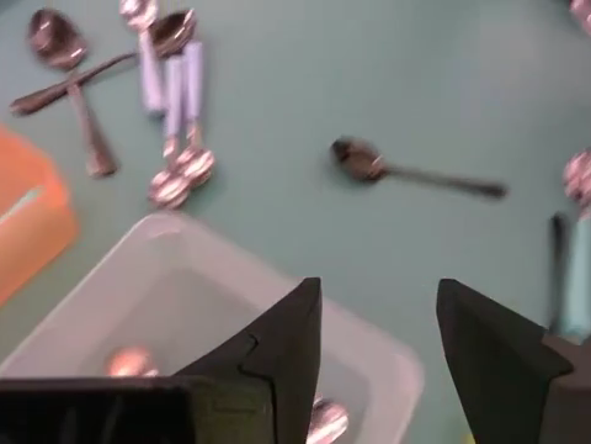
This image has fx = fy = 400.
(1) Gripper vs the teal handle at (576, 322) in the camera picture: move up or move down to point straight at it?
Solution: down
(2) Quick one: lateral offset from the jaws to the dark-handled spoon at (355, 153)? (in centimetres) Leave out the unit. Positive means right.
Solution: -0.3
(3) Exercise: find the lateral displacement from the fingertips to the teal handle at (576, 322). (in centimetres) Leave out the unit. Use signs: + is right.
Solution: +17.4
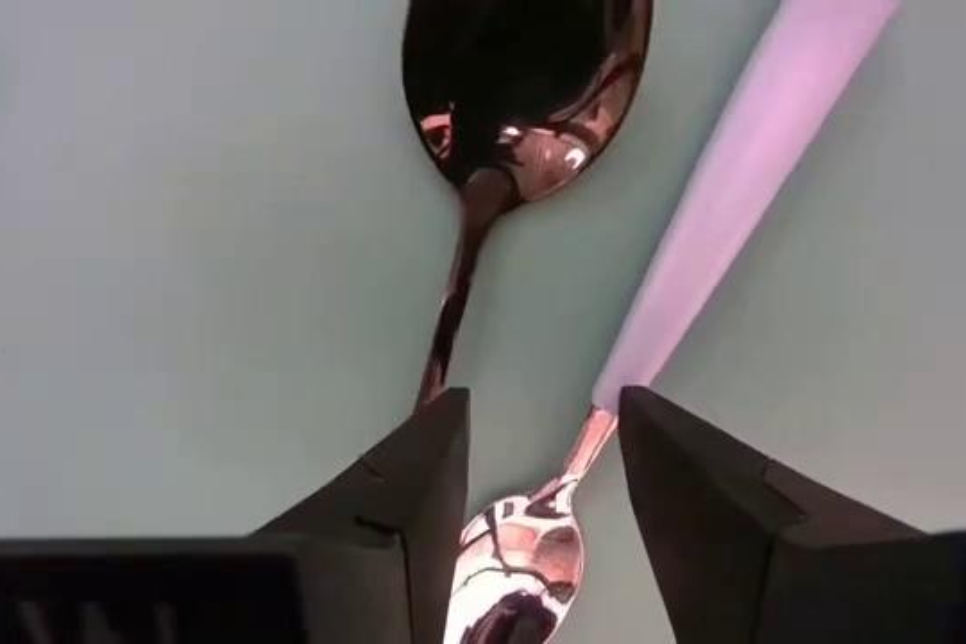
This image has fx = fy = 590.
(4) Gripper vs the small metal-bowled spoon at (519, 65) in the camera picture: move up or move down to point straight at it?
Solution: up
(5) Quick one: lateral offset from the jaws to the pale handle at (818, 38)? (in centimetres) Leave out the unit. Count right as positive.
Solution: +3.9
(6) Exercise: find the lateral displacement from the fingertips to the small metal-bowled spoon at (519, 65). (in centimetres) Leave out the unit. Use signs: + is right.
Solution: -0.8
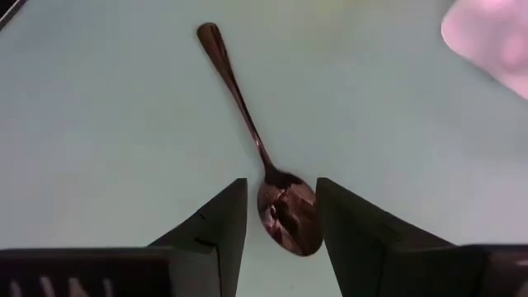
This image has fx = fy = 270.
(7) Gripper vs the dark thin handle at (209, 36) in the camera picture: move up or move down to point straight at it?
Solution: up
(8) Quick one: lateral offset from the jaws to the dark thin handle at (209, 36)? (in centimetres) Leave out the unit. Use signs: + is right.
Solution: -4.9
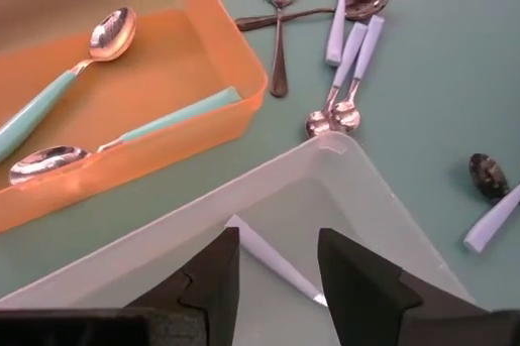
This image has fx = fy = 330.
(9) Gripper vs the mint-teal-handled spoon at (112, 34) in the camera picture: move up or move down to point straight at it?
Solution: up
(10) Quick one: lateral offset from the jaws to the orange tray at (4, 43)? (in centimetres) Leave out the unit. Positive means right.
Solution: -23.6
